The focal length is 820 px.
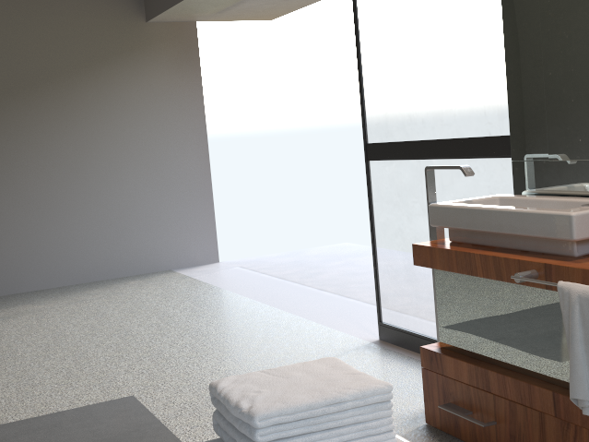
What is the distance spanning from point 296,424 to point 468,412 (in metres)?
1.47

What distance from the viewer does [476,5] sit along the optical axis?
19.0ft

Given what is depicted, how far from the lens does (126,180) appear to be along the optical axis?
7534 millimetres

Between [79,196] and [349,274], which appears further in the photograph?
[79,196]

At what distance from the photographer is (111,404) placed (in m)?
3.80

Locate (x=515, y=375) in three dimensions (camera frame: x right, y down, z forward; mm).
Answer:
(733, 509, 2712)

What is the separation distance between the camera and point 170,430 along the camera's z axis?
338cm

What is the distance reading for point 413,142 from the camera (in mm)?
3994

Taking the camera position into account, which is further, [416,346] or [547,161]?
[416,346]

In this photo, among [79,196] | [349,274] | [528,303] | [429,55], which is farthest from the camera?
[79,196]

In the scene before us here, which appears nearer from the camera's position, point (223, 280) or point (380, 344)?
point (380, 344)

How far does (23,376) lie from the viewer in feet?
14.6

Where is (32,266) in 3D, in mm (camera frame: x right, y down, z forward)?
(-2297, 395, 7215)

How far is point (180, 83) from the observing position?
7.70 m

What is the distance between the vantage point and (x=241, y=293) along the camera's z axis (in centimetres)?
623

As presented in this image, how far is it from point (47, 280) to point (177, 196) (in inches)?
55.3

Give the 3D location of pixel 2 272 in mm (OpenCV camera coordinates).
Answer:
(-2526, 445, 7111)

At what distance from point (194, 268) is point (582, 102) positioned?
5282mm

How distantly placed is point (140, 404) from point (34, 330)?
6.87ft

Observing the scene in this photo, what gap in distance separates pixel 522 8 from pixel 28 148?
16.9 feet

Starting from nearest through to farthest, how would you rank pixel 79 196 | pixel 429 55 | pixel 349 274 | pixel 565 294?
1. pixel 565 294
2. pixel 429 55
3. pixel 349 274
4. pixel 79 196

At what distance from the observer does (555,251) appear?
2.59m

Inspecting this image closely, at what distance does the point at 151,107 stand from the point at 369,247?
98.2 inches
